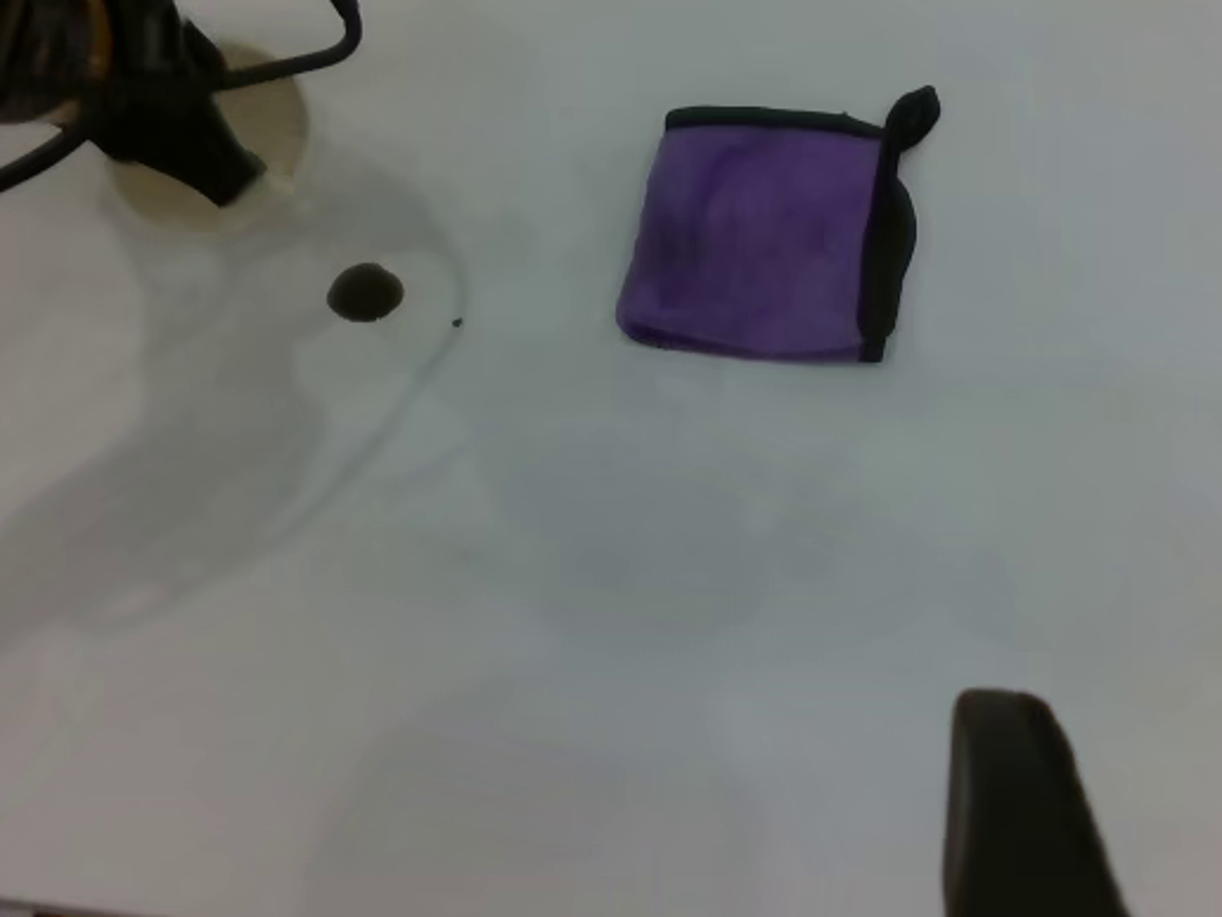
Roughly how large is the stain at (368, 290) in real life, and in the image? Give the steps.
Physical size ≈ 2.6 cm
Endpoints: (343, 316), (386, 272)
Size in pixels = √((386 − 343)² + (316 − 272)²) = 62 px
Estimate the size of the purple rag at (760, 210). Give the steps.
Physical size ≈ 11.3 cm
Endpoints: (650, 189), (913, 240)
Size in pixels = √((913 − 650)² + (240 − 189)²) = 268 px
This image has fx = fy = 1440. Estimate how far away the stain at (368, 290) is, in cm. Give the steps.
Distance from the camera = focal length × physical size ÷ size in pixels = 1440 × 2.6 ÷ 62 = 60.4 cm
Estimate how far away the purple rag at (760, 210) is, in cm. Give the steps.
Distance from the camera = focal length × physical size ÷ size in pixels = 1440 × 11.3 ÷ 268 = 60.7 cm
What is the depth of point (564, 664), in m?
0.509
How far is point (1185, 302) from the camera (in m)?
0.570
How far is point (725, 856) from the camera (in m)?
0.469
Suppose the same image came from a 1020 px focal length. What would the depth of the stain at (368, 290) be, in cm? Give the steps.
Distance from the camera = focal length × physical size ÷ size in pixels = 1020 × 2.6 ÷ 62 = 42.8 cm
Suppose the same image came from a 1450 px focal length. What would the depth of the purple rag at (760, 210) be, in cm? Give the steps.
Distance from the camera = focal length × physical size ÷ size in pixels = 1450 × 11.3 ÷ 268 = 61.1 cm
